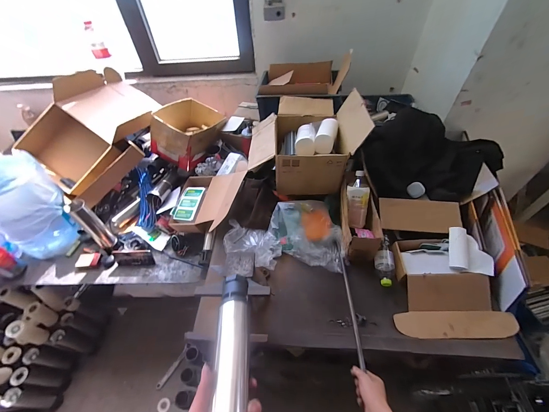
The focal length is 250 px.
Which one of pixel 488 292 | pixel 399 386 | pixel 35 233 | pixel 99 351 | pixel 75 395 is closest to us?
pixel 488 292

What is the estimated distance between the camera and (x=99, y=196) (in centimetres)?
110.4

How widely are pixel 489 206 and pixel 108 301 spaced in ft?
6.532

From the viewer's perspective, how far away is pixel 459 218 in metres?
0.900

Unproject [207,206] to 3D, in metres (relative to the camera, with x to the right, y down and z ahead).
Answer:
(-0.286, 0.003, 1.056)

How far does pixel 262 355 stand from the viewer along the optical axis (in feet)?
4.366

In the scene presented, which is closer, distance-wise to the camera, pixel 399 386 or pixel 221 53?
pixel 399 386

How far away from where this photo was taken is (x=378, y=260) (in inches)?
34.40

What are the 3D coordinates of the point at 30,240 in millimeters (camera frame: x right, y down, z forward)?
(-1008, 144, 1030)

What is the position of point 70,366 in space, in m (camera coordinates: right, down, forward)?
(-1.108, 0.872, 1.350)

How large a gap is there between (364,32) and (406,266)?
1.242 m

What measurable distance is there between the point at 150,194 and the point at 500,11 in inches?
60.17

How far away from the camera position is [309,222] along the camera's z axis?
0.925 meters

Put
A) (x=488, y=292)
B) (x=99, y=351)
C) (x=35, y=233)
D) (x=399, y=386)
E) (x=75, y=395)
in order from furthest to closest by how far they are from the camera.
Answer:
(x=99, y=351), (x=75, y=395), (x=399, y=386), (x=35, y=233), (x=488, y=292)

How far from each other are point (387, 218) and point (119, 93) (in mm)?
1418

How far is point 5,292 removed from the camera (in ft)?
3.969

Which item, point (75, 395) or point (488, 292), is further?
point (75, 395)

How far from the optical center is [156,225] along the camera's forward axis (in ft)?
3.773

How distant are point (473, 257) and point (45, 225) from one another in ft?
5.361

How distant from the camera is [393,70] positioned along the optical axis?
4.859 feet

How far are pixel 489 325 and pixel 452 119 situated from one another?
910 mm

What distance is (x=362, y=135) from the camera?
0.849 meters
